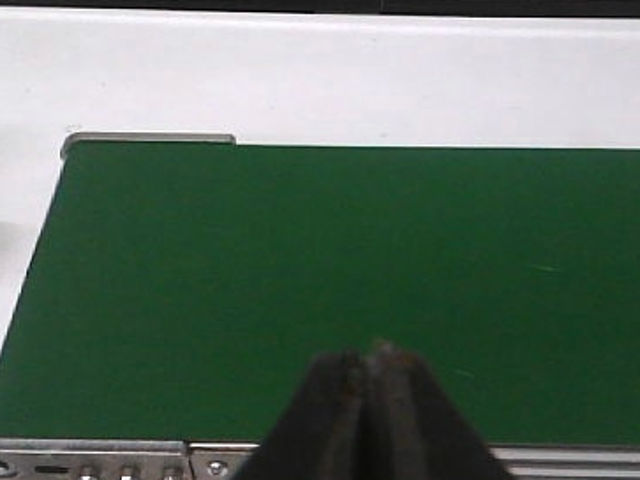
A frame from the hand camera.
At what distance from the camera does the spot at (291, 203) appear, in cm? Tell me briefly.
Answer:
Close to 37.7 cm.
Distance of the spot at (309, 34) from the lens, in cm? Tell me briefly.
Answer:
It's roughly 56.4 cm from the lens.
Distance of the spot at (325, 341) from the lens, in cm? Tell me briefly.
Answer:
About 33.2 cm.
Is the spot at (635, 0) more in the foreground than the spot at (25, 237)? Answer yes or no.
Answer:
no
